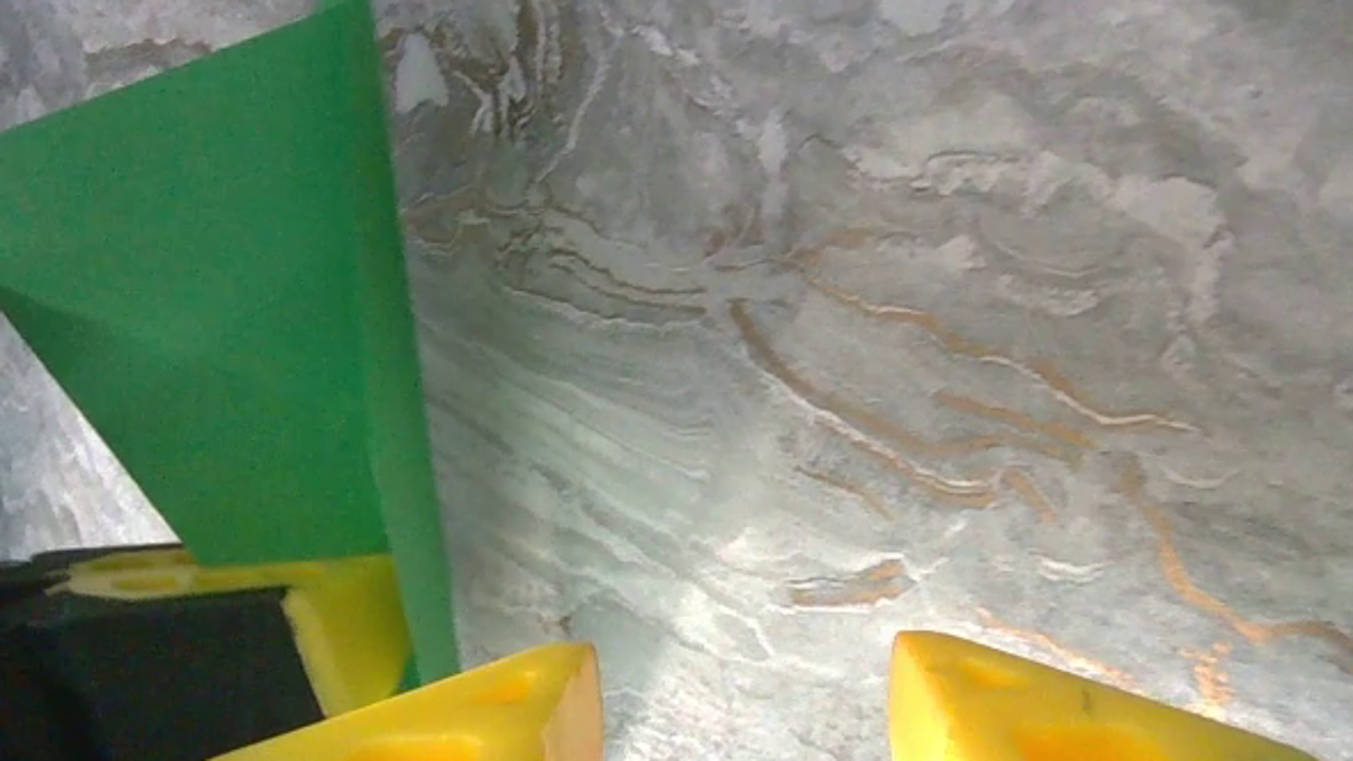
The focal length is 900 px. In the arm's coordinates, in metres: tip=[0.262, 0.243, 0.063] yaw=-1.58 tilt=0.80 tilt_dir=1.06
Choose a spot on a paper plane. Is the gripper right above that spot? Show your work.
Paper plane: pixel (207, 319)
Going straight down, the gripper lands at: (967, 562)
Offset right in the image ≈ -0.118 m
Offset up in the image ≈ 0.036 m
Image right, in the arm's axes = (cos(yaw), sin(yaw)) = (cos(-1.58), sin(-1.58)) = (-0.009, -1.000)
Image up, in the arm's axes = (-sin(yaw), cos(yaw)) = (1.000, -0.009)
Move = offset right × image right + offset up × image up = -0.118 × (-0.009, -1.000) + 0.036 × (1.000, -0.009) = (0.037, 0.118) m
Target = tip + move = (0.262, 0.243) + (0.037, 0.118) = (0.299, 0.361) m
Length of the move = √(0.037² + 0.118²) = 0.124 m
Lined up (within 0.02 m)? 0.124 ≥ 0.02, so no
